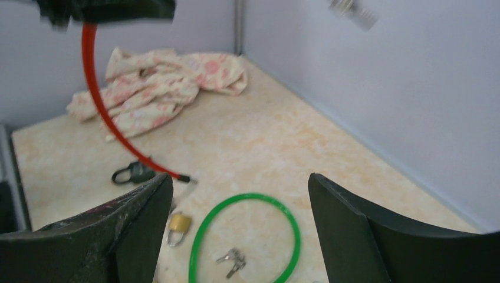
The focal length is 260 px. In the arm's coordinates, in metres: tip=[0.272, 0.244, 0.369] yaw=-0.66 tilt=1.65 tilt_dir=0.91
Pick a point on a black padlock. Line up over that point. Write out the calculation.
Black padlock: pixel (141, 172)
Spot straight below the gripper: below the image
Error right in the image ≈ -0.197 m
Error up in the image ≈ 0.244 m
Image right, in the arm's axes = (cos(yaw), sin(yaw)) = (cos(-0.66), sin(-0.66)) = (0.790, -0.613)
Image up, in the arm's axes = (-sin(yaw), cos(yaw)) = (0.613, 0.790)
Move = error right · image right + error up · image up = -0.197 · (0.790, -0.613) + 0.244 · (0.613, 0.790) = (-0.006, 0.314) m
Target = tip + move = (0.272, 0.244) + (-0.006, 0.314) = (0.266, 0.558) m
Distance to move = √((-0.006)² + 0.314²) = 0.314 m
Already lined up (within 0.02 m)? 0.314 ≥ 0.02, so no
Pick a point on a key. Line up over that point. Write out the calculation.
Key: pixel (233, 253)
Spot straight below the gripper: below the image
Error right in the image ≈ 0.004 m
Error up in the image ≈ 0.091 m
Image right, in the arm's axes = (cos(yaw), sin(yaw)) = (cos(-0.66), sin(-0.66)) = (0.790, -0.613)
Image up, in the arm's axes = (-sin(yaw), cos(yaw)) = (0.613, 0.790)
Move = error right · image right + error up · image up = 0.004 · (0.790, -0.613) + 0.091 · (0.613, 0.790) = (0.059, 0.069) m
Target = tip + move = (0.272, 0.244) + (0.059, 0.069) = (0.331, 0.313) m
Distance to move = √(0.059² + 0.069²) = 0.091 m
Already lined up (within 0.02 m)? 0.091 ≥ 0.02, so no
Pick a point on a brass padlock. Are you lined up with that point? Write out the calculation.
Brass padlock: pixel (179, 224)
Spot straight below the gripper: below the image
Error right in the image ≈ -0.100 m
Error up in the image ≈ 0.139 m
Image right, in the arm's axes = (cos(yaw), sin(yaw)) = (cos(-0.66), sin(-0.66)) = (0.790, -0.613)
Image up, in the arm's axes = (-sin(yaw), cos(yaw)) = (0.613, 0.790)
Move = error right · image right + error up · image up = -0.100 · (0.790, -0.613) + 0.139 · (0.613, 0.790) = (0.006, 0.171) m
Target = tip + move = (0.272, 0.244) + (0.006, 0.171) = (0.278, 0.415) m
Distance to move = √(0.006² + 0.171²) = 0.171 m
Lined up (within 0.02 m)? 0.171 ≥ 0.02, so no
